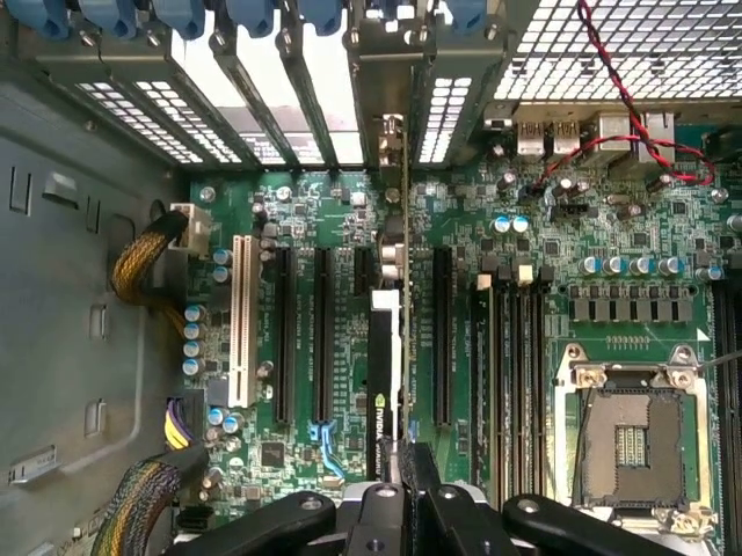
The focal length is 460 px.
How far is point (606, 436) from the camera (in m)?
0.23
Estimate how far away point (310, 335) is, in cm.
23.9
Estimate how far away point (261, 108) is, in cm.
17.3
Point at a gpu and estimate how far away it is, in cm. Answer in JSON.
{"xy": [386, 383], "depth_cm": 17.0}
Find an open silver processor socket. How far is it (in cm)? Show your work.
Pixel: (632, 429)
Edge pixels: (554, 441), (708, 441)
Apparent size = 708 - 554 = 154 px
Real size ≈ 7.8 cm
Depth = focal length · real size / apparent size = 460 · 7.8 / 154 = 23.3 cm
